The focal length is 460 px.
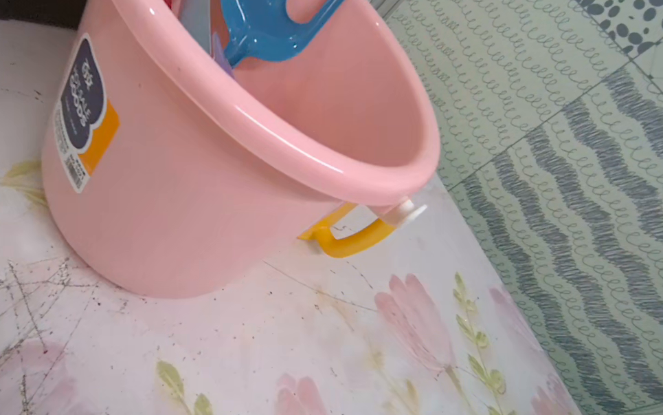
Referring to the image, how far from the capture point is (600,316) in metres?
0.73

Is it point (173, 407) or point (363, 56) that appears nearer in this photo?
point (173, 407)

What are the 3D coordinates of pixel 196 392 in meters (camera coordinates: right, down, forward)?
(-0.090, 0.113, 0.292)

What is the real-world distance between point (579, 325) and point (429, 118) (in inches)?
22.48

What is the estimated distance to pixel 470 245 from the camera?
718mm

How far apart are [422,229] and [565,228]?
0.24m

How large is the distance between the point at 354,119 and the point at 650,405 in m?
0.60

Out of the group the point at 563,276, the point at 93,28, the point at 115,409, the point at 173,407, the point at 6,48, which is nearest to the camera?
the point at 93,28

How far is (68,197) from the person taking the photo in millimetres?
239

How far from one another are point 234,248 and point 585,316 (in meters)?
0.64

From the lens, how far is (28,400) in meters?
0.22

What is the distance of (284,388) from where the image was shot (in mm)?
346

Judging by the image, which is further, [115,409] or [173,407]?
[173,407]

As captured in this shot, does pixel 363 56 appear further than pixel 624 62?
No

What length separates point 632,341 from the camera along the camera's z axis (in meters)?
0.71

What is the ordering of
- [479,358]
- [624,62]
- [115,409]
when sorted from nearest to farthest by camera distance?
[115,409] < [479,358] < [624,62]

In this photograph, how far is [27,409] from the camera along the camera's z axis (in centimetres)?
21.4

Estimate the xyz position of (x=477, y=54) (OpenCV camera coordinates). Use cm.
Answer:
(22.4, -23.5, 82.8)

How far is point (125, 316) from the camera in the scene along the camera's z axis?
0.919ft

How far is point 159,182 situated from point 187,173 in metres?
0.02

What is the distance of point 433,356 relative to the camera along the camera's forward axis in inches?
19.94

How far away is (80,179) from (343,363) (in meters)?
0.27

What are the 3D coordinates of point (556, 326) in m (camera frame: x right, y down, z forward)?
(0.307, 0.159, 0.763)
